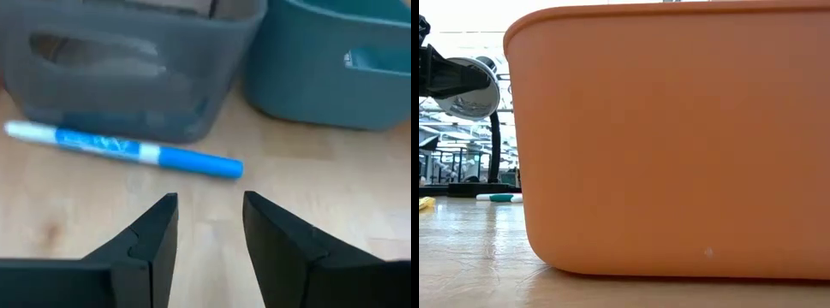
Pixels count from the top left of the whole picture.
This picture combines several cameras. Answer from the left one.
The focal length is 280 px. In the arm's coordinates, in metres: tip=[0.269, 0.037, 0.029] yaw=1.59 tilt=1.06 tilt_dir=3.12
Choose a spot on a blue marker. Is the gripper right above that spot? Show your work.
Blue marker: at (124, 147)
Where the gripper would land: (194, 248)
Gap right in the picture ~ -0.042 m
Gap up in the picture ~ 0.055 m
Picture right, in the arm's axes = (cos(yaw), sin(yaw)) = (cos(1.59), sin(1.59)) = (-0.019, 1.000)
Picture up, in the arm's axes = (-sin(yaw), cos(yaw)) = (-1.000, -0.019)
Move = gap right * picture right + gap up * picture up = -0.042 * (-0.019, 1.000) + 0.055 * (-1.000, -0.019) = (-0.054, -0.043) m
Target = tip + move = (0.269, 0.037) + (-0.054, -0.043) = (0.215, -0.006) m
Length of the move = sqrt((-0.054)**2 + (-0.043)**2) = 0.069 m
Lined up (within 0.02 m)? 0.069 >= 0.02, so no
